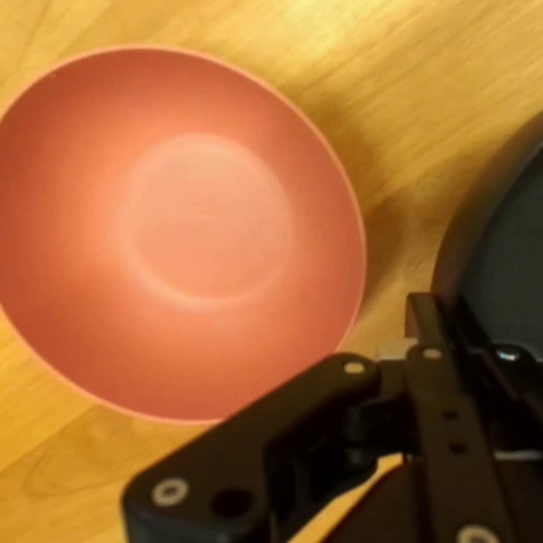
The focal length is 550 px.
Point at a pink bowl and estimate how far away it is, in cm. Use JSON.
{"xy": [168, 228], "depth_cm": 30.1}
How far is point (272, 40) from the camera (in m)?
0.266
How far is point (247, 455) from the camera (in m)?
0.093
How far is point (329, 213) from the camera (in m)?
0.269
